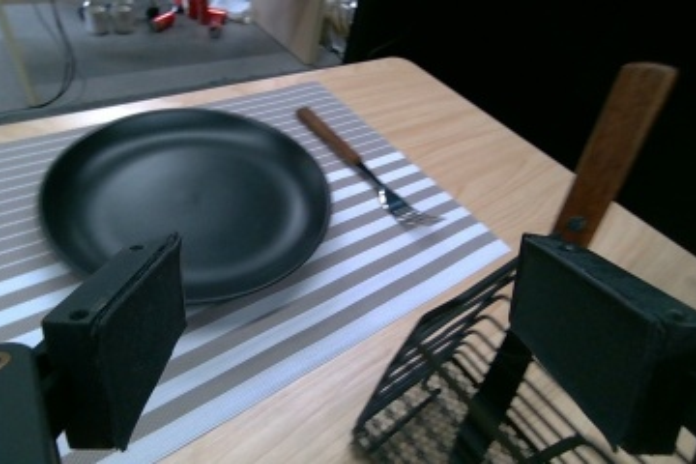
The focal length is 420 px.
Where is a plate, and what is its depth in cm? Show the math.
Location: (184, 200)
Edges: (55, 161), (319, 241)
Size in the image = √((319 - 55)² + (241 - 161)²) = 276 px
True size ≈ 20.6 cm
Distance = focal length · true size / size in the image = 420 · 20.6 / 276 = 31.3 cm
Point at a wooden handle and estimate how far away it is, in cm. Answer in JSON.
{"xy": [609, 145], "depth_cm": 15.5}
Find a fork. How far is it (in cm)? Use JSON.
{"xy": [345, 149], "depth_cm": 41.2}
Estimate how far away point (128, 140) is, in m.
0.357
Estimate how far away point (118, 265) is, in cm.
8.0
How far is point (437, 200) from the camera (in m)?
0.393
